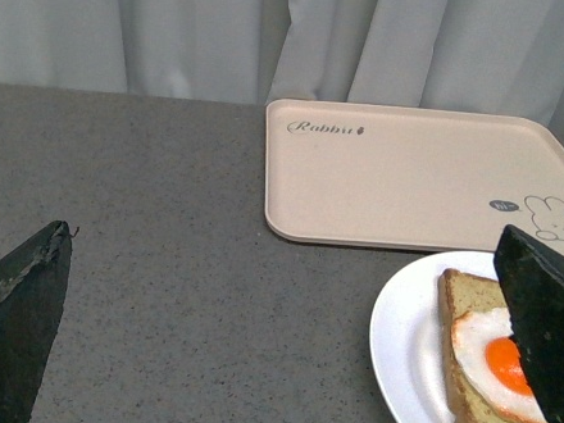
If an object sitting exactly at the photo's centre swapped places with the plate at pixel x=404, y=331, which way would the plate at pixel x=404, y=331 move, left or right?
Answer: left
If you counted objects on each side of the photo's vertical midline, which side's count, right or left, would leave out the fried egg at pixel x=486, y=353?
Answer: left
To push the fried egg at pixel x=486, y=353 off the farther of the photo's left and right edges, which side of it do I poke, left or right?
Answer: right
